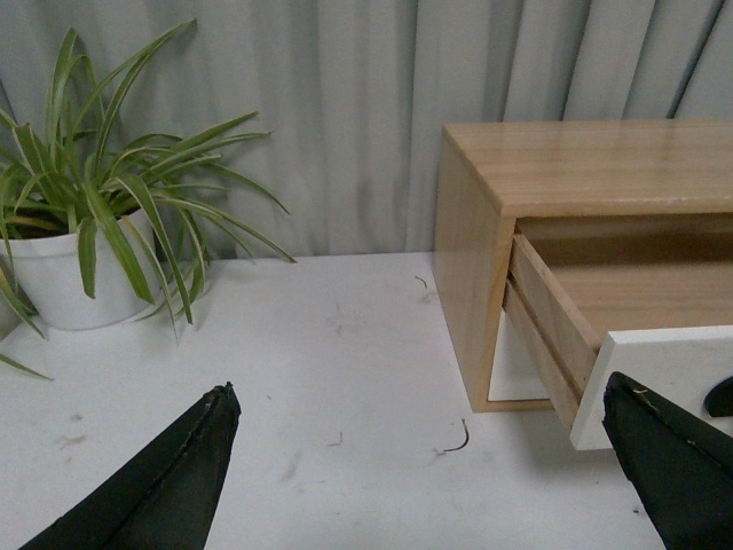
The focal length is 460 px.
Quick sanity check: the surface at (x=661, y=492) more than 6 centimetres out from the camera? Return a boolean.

true

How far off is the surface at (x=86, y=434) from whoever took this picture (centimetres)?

about 40.7 centimetres

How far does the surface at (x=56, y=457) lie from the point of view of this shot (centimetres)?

about 38.6 centimetres

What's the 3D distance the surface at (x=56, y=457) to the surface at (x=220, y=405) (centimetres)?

about 39.8 centimetres

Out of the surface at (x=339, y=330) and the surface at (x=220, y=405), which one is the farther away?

the surface at (x=339, y=330)

